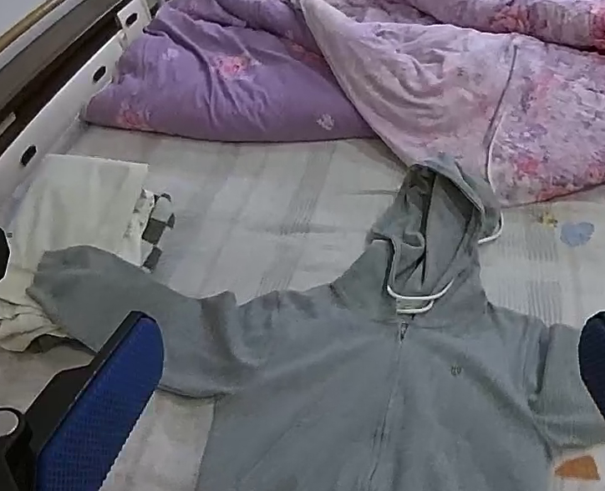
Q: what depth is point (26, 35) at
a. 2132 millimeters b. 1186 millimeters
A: a
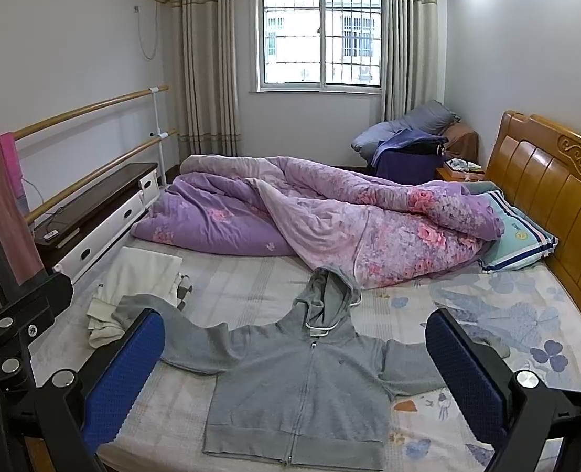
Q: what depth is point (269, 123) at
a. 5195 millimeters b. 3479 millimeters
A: b
